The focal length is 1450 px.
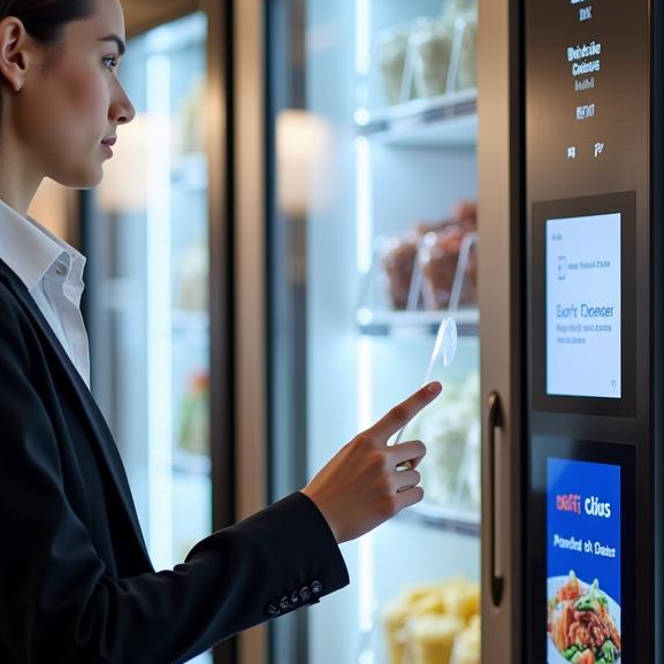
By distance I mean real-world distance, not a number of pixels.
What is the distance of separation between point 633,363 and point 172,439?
6.42 feet

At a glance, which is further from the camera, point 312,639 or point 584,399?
point 312,639

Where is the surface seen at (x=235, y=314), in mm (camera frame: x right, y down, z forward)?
(-193, -34, 2910)

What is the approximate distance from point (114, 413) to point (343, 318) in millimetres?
1051

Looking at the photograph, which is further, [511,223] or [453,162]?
[453,162]

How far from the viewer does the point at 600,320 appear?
189cm

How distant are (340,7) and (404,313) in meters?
0.62

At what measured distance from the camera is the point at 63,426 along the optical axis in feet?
4.42

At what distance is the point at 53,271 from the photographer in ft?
5.01

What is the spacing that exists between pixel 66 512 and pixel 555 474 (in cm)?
90

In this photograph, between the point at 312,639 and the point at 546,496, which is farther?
the point at 312,639

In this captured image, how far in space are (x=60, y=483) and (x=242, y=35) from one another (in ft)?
5.70

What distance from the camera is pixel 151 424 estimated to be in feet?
12.0

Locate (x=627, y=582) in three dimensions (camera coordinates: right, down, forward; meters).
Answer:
(0.37, 0.32, 1.83)

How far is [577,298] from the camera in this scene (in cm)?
194

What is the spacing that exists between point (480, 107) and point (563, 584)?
2.28ft

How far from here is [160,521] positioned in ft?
11.9

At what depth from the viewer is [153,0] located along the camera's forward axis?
3206 millimetres

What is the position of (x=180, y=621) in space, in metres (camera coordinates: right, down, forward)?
(-0.14, 0.26, 1.31)

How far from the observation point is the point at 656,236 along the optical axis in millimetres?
1801

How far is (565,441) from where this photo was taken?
1956 mm
